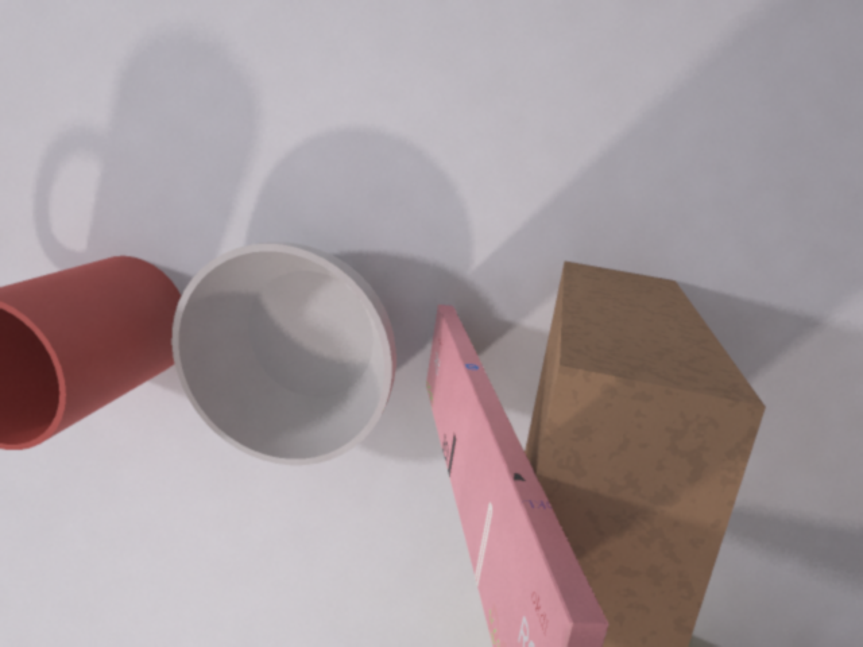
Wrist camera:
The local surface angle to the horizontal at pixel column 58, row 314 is 90°.
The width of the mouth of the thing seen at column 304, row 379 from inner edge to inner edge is 109 mm.
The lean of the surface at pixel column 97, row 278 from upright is 0°.
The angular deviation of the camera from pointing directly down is 20°.
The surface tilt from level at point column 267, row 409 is 58°.
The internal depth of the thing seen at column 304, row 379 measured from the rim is 42 mm.
